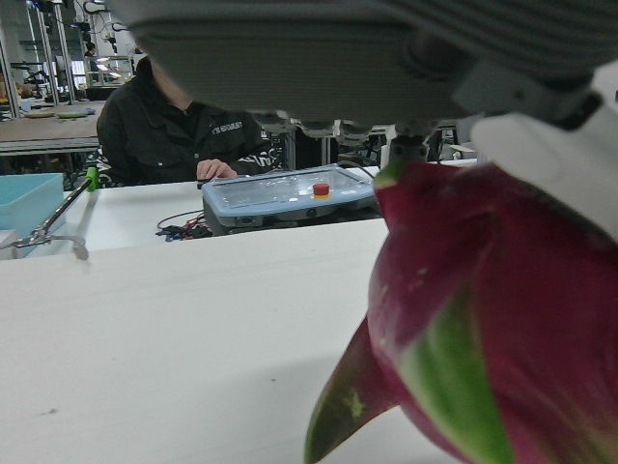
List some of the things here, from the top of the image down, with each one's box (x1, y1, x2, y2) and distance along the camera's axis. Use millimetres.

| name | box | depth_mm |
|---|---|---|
| metal clamp | [0, 167, 98, 260] | 648 |
| light blue plastic bin | [0, 173, 64, 238] | 791 |

